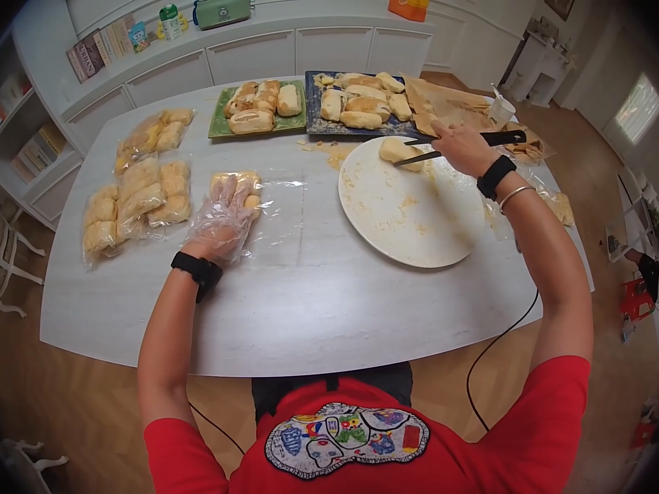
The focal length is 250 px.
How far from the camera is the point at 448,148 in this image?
0.34 m

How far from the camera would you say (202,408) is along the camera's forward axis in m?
0.81

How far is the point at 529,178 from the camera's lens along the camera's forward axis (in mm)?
478

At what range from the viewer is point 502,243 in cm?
45.9

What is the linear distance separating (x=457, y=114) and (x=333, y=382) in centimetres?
80.0

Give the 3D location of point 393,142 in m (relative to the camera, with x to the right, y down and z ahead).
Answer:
(0.136, -0.222, 0.489)

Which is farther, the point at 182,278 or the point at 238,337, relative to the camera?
the point at 238,337

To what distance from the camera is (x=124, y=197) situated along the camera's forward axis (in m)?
0.37

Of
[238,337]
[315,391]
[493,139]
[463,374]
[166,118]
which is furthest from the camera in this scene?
[463,374]

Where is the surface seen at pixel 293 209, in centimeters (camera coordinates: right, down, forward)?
(-6.6, -6.9, 45.5)

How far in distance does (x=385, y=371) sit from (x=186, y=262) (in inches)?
19.92

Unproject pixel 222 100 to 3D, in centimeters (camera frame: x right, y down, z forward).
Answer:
(-29.3, -40.5, 56.4)

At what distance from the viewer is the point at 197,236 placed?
32.5 cm

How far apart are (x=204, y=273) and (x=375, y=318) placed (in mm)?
266

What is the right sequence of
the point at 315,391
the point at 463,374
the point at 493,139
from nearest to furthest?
1. the point at 493,139
2. the point at 315,391
3. the point at 463,374

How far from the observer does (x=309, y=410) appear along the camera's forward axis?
34.2 cm

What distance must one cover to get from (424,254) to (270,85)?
1.775ft

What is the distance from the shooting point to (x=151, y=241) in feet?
1.34

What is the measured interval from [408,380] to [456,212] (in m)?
0.43

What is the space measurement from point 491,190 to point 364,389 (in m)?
0.44

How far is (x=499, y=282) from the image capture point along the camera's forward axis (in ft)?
1.39

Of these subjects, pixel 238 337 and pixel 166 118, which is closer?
pixel 238 337

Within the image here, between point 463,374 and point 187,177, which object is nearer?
point 187,177
